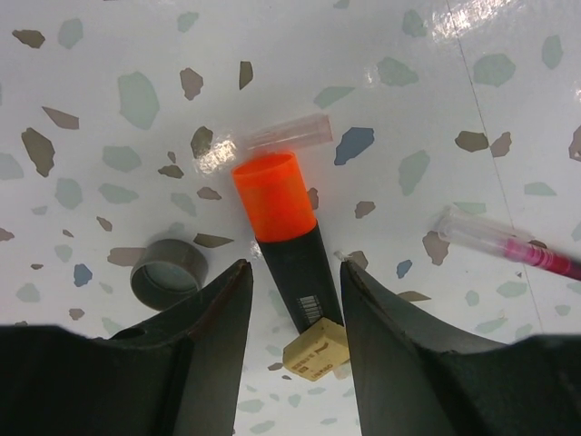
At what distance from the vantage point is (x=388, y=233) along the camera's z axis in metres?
0.167

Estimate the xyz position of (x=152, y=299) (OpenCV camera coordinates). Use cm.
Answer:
(-7.0, 3.7, 17.2)

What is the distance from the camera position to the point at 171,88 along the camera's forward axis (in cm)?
13.3

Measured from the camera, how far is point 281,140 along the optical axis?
0.471 ft

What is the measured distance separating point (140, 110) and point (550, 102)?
158 millimetres

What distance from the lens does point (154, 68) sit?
13.0 centimetres

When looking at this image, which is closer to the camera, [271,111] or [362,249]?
[271,111]

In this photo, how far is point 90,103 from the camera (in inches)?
5.36

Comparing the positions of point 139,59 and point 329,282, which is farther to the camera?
point 329,282

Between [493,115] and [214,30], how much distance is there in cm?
10.9

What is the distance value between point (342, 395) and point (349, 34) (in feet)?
0.682

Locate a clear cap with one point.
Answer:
(281, 134)

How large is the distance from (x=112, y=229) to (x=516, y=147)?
18.1 cm

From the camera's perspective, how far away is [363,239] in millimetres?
168

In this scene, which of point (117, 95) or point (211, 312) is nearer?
point (211, 312)

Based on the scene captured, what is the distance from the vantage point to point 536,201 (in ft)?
0.517

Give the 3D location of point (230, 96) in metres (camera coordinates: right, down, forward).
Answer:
(-0.026, -0.048, 0.135)

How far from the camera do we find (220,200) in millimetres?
158

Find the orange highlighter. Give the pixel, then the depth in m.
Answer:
(277, 204), 0.141 m
